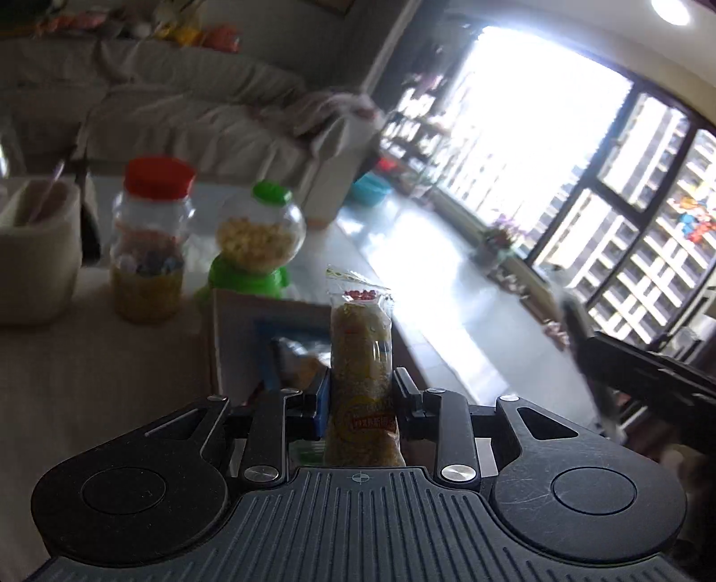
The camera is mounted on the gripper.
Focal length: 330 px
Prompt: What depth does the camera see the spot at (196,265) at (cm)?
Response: 37.3

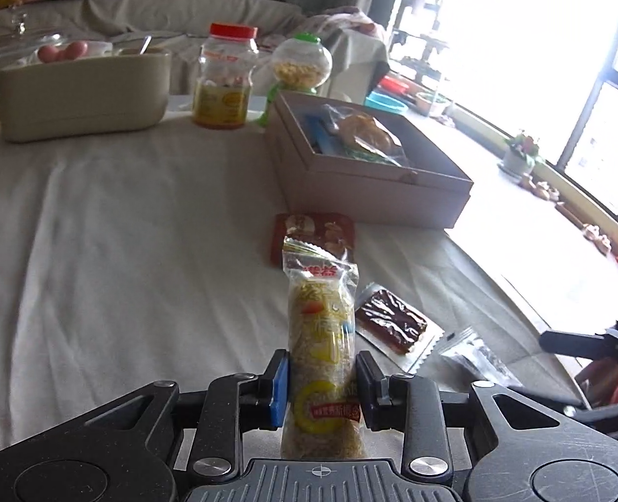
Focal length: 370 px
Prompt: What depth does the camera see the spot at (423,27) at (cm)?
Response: 315.1

